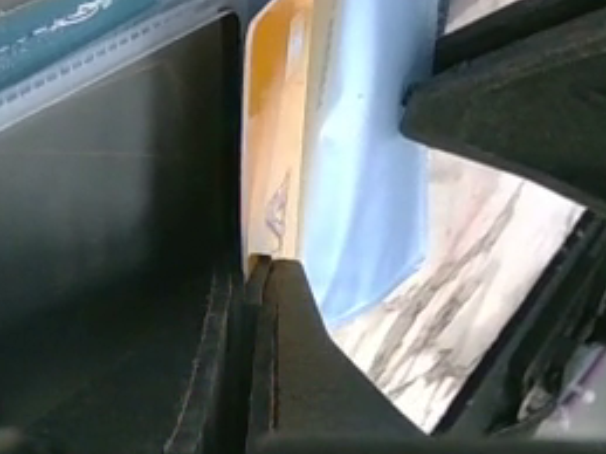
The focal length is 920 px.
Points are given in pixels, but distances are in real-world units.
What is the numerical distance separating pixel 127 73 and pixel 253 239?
1.43 inches

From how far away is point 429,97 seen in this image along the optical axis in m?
0.188

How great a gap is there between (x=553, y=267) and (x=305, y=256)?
0.887 feet

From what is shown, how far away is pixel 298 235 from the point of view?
0.565ft

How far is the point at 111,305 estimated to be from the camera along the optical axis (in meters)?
0.138

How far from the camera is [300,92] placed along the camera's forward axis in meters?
0.156

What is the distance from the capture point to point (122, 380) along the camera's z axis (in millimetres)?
93

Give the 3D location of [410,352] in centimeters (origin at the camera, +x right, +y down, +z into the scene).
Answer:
(3.4, 4.0, 29.8)

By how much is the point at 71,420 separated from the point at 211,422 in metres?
0.013

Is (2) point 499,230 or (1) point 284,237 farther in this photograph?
(2) point 499,230

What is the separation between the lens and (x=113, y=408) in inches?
3.35

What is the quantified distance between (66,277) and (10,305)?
0.010 m

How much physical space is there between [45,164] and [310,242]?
0.074 metres

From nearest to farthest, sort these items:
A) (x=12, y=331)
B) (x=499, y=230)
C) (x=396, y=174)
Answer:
(x=12, y=331), (x=396, y=174), (x=499, y=230)

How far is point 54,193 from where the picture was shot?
4.77 inches

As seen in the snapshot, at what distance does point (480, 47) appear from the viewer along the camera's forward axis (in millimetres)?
195

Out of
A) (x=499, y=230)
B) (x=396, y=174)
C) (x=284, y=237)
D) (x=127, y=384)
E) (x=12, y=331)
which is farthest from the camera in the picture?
(x=499, y=230)

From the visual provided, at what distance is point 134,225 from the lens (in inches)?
5.40

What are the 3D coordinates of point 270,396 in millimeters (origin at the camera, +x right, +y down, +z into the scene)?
(-3, 16, 89)

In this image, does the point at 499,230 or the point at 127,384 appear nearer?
the point at 127,384

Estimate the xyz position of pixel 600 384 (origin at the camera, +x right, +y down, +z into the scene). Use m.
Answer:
(0.188, 0.099, 0.589)

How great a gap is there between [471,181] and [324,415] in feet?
0.689
